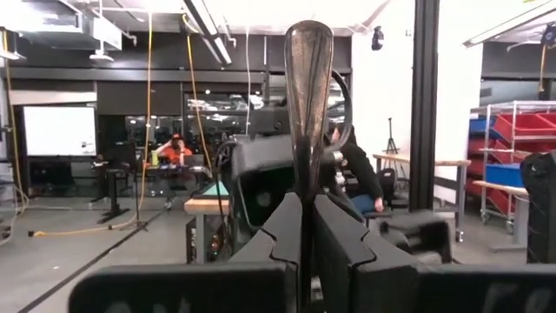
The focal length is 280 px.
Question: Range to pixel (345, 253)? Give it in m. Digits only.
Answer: 0.064

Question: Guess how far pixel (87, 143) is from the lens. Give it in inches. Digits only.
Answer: 171.6

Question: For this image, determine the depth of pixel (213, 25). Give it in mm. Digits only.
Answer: 2774

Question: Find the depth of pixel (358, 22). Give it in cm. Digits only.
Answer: 433.1

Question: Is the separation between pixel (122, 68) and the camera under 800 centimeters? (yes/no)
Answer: Yes

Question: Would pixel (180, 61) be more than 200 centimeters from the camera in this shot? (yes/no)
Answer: Yes

